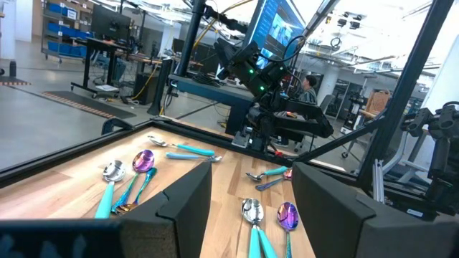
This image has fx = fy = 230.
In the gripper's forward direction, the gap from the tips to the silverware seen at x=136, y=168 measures 13.2 inches.
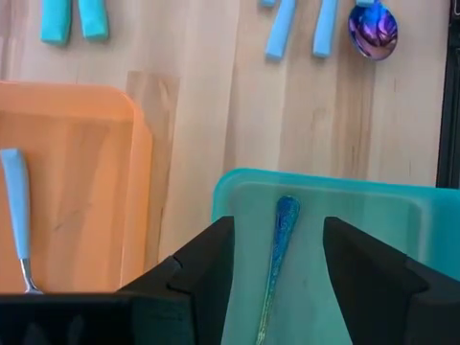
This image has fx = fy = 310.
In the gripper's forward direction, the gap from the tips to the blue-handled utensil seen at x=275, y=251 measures 5.0 inches.
